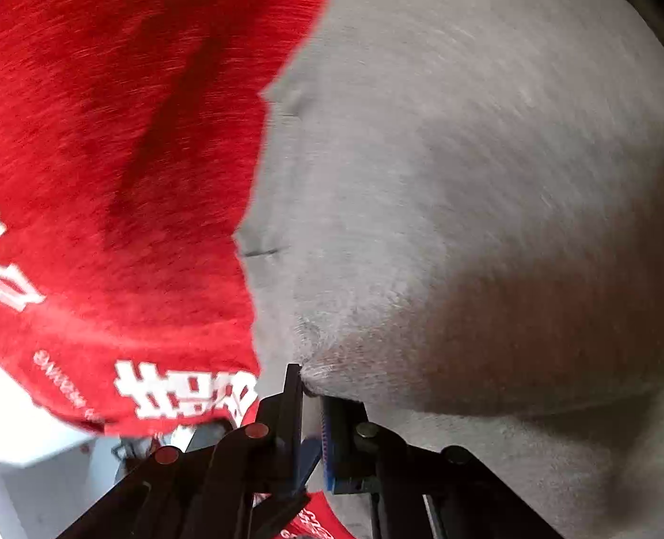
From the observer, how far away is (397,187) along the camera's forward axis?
12.0cm

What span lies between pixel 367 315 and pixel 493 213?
0.072 metres

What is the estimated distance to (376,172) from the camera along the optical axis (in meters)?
0.125

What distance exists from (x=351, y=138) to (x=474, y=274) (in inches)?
3.26

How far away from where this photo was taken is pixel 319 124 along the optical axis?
0.141 meters

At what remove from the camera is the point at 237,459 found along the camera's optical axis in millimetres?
61

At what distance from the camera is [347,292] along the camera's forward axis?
0.473 feet

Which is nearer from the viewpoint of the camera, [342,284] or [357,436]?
[357,436]

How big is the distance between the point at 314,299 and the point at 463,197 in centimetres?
9.7

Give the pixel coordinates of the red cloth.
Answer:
[79, 167]

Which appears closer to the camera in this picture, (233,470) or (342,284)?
(233,470)

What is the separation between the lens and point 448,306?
0.108 m

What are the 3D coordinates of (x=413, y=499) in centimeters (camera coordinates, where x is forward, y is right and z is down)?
(4.9, 2.0, 5.1)

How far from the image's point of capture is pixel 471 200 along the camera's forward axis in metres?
0.097

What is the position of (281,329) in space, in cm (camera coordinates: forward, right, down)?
(19.7, -3.5, 4.2)

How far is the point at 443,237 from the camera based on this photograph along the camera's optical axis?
10.8 cm

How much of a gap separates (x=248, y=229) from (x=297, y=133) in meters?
0.080

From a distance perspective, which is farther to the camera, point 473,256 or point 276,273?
point 276,273
